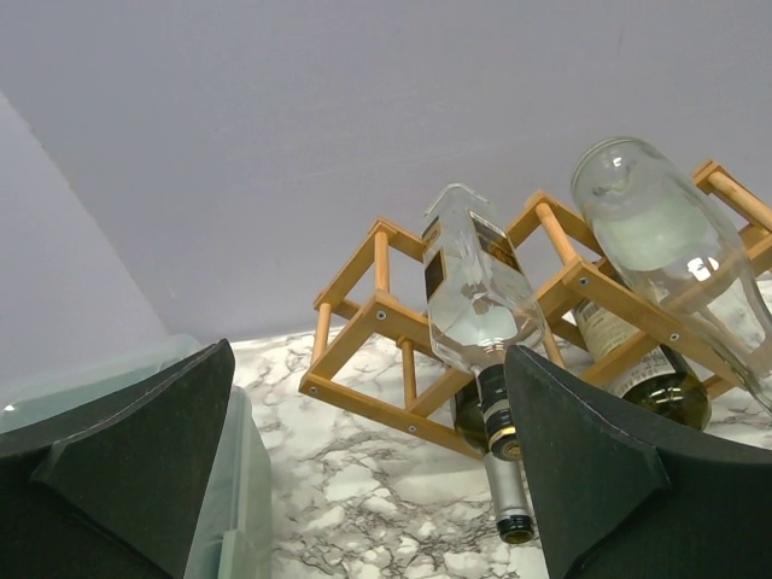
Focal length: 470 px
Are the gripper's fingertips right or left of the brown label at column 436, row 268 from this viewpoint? left
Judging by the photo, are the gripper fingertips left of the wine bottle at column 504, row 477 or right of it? left
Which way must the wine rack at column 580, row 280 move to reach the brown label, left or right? left
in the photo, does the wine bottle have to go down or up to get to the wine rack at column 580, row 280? up
